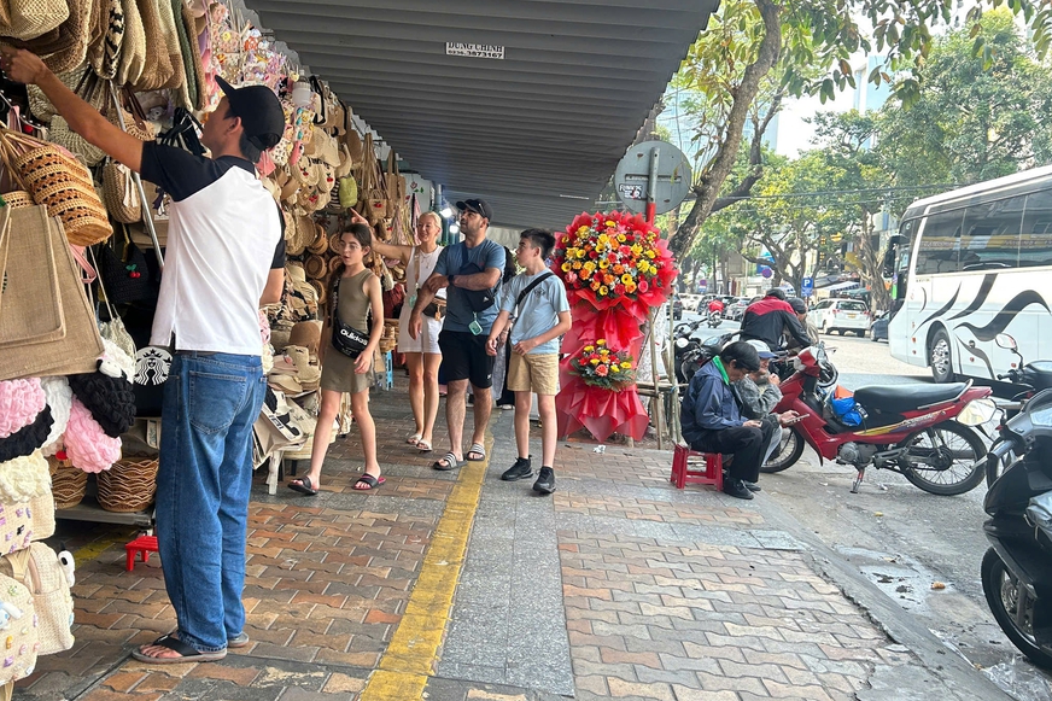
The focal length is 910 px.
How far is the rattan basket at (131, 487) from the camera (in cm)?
414.5
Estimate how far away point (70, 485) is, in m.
4.082
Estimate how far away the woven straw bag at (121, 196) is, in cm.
361.3
